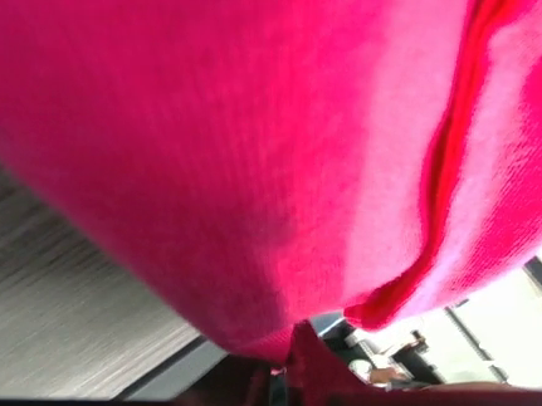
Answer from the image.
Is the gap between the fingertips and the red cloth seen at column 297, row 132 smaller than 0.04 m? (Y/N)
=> N
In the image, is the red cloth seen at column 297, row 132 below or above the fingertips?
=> above
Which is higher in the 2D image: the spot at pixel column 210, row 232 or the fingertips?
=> the spot at pixel column 210, row 232
